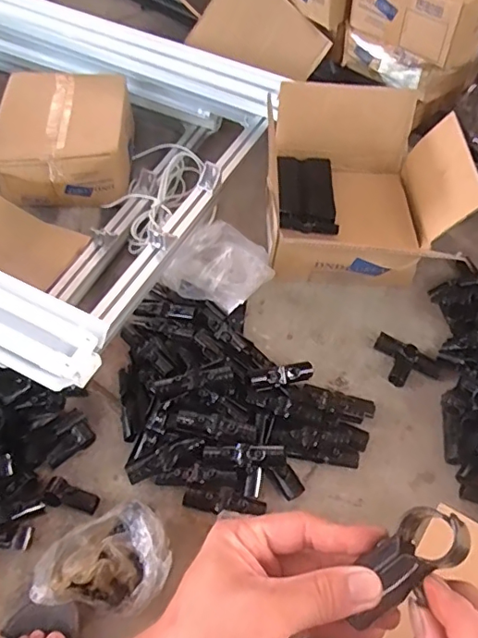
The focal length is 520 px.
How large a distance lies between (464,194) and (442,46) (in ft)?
1.355

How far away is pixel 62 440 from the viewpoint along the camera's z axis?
0.858 metres

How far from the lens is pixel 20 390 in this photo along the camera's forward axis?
87.5 cm

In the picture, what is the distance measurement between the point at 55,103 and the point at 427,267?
37.05 inches

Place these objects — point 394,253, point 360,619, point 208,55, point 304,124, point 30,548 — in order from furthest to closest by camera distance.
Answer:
point 208,55 > point 304,124 > point 394,253 > point 30,548 > point 360,619

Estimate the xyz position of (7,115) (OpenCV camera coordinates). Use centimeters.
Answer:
(-52.3, -46.1, 116.5)

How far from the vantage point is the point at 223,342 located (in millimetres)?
964

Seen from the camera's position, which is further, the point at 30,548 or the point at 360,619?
the point at 30,548

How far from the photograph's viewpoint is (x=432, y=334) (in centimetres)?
102.8

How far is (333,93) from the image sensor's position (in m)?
1.135

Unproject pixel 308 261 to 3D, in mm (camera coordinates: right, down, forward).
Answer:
(140, -117, 1039)

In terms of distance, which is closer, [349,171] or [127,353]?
[127,353]

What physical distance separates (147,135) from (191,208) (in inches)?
19.77

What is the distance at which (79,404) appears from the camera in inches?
35.63

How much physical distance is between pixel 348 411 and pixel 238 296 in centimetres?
29.9

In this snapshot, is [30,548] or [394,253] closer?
[30,548]

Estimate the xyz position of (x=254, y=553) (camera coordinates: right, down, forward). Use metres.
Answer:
(0.009, 0.136, 0.303)

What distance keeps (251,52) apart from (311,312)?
82.5 centimetres

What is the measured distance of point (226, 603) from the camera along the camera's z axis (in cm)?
26.8

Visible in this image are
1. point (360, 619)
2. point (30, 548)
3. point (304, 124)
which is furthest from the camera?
point (304, 124)

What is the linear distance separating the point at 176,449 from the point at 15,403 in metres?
0.284

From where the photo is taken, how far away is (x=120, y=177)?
1.155 m

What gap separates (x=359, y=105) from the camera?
115.1 cm
